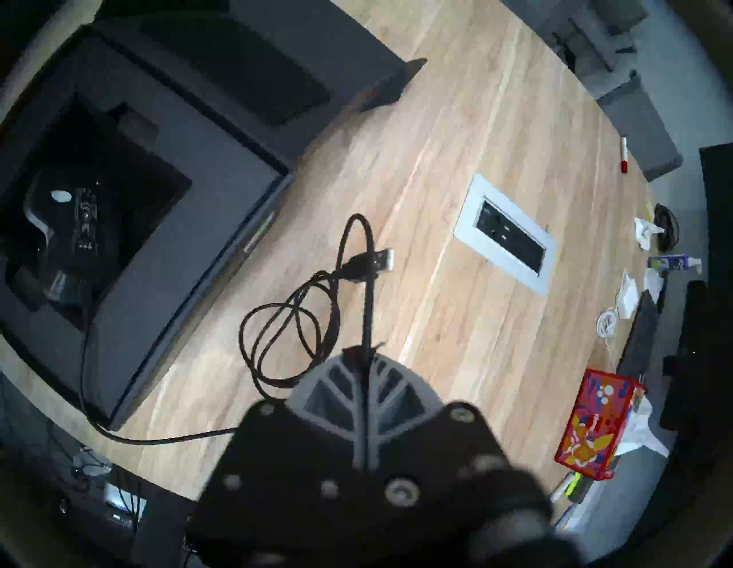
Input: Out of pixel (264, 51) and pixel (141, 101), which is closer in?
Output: pixel (141, 101)
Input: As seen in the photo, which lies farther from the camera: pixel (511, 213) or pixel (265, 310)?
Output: pixel (511, 213)
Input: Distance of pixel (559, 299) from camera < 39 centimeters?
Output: no
